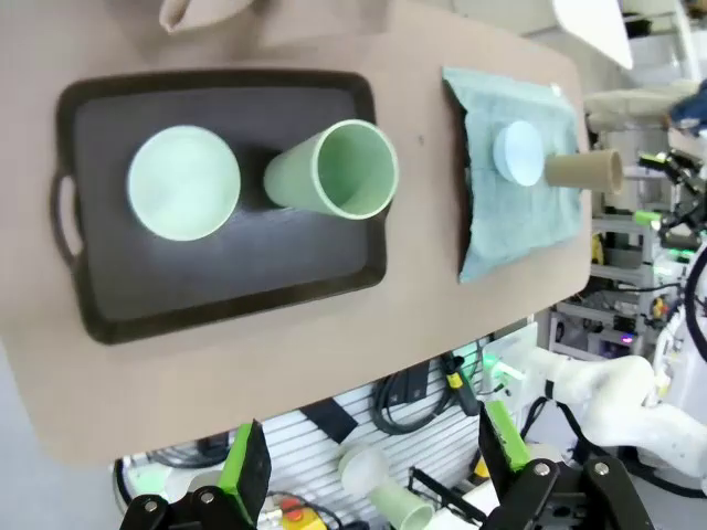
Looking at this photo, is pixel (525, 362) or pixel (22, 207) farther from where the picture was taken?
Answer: pixel (525, 362)
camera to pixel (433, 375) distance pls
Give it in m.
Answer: 0.969 m
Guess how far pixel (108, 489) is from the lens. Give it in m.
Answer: 0.563 m
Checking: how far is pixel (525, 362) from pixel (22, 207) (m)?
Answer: 1.135 m
